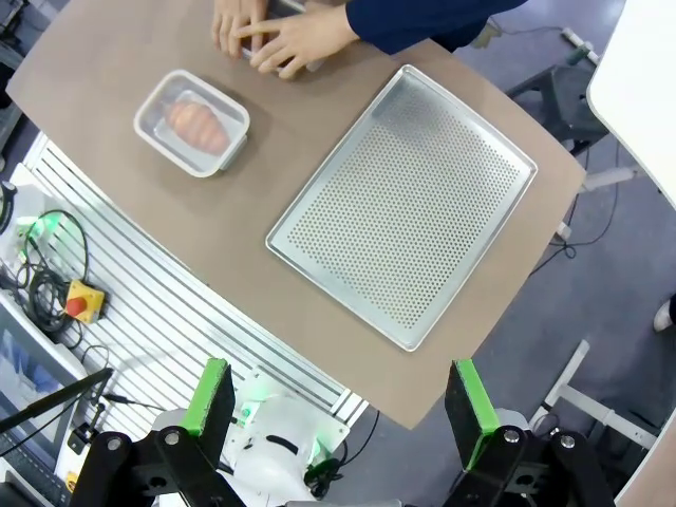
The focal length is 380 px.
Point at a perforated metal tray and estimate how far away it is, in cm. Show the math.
Pixel: (393, 222)
Endpoints: (332, 150), (478, 260)
Apparent size = √((478 - 332)² + (260 - 150)²) = 183 px
Physical size ≈ 30.9 cm
Depth = focal length × physical size / apparent size = 380 × 30.9 / 183 = 64.2 cm
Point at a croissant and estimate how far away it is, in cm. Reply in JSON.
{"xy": [193, 120], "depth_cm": 57.3}
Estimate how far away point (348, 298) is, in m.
0.623
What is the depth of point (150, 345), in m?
0.759
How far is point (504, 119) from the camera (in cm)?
62.8
